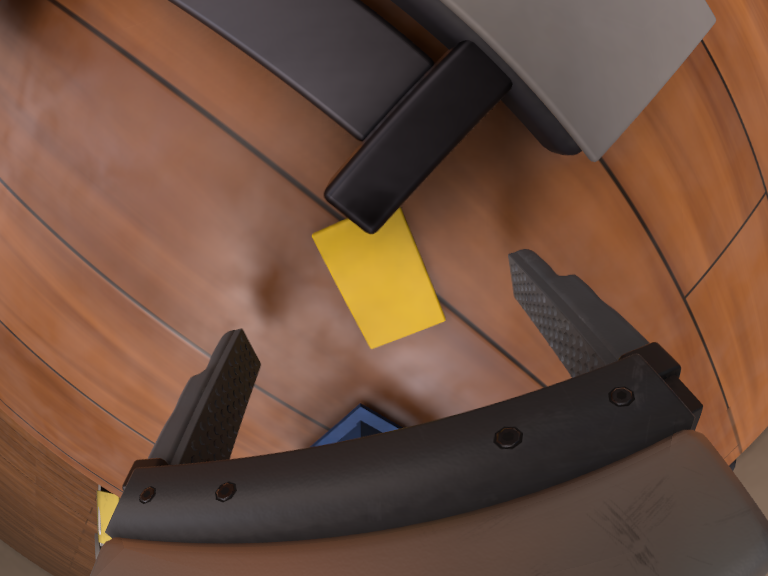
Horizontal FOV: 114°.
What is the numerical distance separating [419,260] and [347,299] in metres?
0.04

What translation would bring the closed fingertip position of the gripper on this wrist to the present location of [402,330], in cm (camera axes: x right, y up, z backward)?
(1.1, -1.0, -2.7)

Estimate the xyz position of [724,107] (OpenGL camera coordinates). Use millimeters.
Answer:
(187, 99, -135)

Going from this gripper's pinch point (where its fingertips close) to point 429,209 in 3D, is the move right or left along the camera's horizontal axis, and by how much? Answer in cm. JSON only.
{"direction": "right", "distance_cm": 2.2}

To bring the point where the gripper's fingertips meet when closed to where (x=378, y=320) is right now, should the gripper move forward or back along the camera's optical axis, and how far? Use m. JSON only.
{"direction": "forward", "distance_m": 0.024}

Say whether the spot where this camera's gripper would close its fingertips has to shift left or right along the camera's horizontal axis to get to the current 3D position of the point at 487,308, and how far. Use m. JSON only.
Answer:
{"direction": "right", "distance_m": 0.052}

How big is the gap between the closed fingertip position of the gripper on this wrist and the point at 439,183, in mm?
59

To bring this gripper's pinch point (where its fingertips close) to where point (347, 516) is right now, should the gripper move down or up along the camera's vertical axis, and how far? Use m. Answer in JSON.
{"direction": "down", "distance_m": 0.024}

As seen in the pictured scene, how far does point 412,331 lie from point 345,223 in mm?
60

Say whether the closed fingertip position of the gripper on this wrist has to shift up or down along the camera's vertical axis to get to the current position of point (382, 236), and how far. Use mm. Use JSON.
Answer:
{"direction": "up", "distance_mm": 31}

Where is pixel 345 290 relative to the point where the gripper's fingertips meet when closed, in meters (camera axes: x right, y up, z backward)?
(-0.014, 0.009, -0.016)

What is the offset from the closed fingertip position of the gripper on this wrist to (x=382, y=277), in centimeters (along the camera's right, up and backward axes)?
(0.2, 1.5, -1.5)

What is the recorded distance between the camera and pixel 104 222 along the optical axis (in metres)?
0.15

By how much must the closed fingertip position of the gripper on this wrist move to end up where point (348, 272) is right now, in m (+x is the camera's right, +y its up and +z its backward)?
(-0.013, 0.017, -0.013)

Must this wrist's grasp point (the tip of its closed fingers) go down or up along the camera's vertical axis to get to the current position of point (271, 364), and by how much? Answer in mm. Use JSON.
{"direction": "down", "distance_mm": 29}

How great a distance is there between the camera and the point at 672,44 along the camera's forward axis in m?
0.08

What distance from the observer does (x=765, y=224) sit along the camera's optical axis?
0.17 meters

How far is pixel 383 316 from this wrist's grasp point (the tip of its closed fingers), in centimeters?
2.3

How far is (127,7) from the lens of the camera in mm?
108
